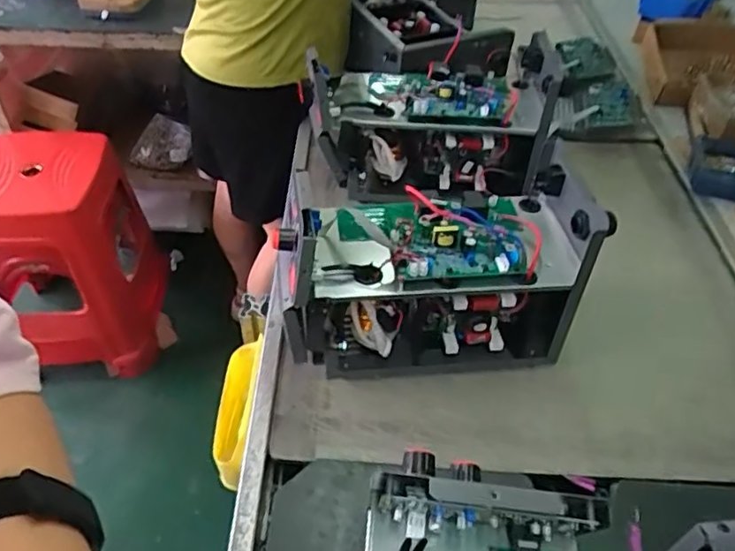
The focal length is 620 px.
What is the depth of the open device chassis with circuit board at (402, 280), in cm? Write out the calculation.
Edges: (279, 246), (615, 232)
Actual span: about 38.1 cm
Span in pixels = sqrt((615 - 279)^2 + (246 - 232)^2) = 336 px
Depth = focal length * actual span / span in pixels = 620 * 38.1 / 336 = 70.3 cm
